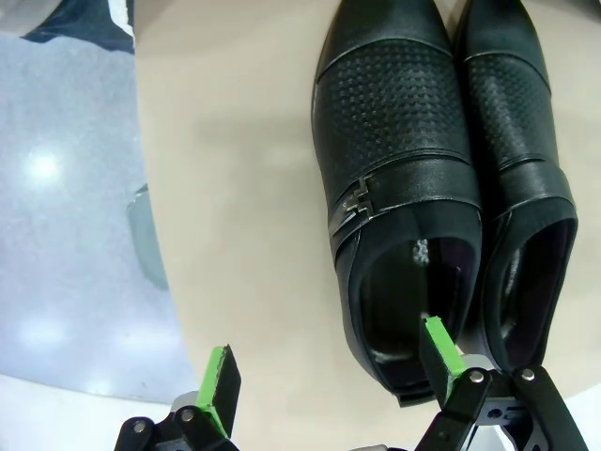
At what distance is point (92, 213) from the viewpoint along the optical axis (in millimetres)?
1099

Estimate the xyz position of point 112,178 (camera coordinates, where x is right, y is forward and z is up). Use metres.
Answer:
(-0.694, 1.056, 0.236)

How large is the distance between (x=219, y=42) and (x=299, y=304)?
0.671ft

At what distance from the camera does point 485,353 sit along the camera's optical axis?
189 mm

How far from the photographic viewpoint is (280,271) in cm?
25.5

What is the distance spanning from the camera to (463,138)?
6.34 inches

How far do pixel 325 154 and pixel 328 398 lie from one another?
225 millimetres

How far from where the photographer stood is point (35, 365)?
4.496ft

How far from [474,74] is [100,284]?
1.413 meters

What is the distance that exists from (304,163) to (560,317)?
0.979 feet

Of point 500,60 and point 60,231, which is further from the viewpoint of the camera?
point 60,231

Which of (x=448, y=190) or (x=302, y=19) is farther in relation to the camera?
(x=302, y=19)

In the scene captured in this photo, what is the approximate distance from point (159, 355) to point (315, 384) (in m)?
1.234

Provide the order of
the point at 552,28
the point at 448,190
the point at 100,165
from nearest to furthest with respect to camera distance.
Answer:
the point at 448,190
the point at 552,28
the point at 100,165

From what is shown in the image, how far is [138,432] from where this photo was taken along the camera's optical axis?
8.4 cm

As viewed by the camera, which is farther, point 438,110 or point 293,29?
point 293,29

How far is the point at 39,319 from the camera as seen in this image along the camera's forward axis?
1.262 metres

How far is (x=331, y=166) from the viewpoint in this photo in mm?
192

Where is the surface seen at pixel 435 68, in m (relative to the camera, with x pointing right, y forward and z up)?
(0.073, 0.166, 0.100)

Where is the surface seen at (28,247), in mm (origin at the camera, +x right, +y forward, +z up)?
(-1226, 1137, -14)

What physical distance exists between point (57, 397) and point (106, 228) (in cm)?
115.5

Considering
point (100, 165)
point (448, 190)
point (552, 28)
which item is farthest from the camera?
point (100, 165)

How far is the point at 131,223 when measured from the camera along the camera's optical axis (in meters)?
0.724
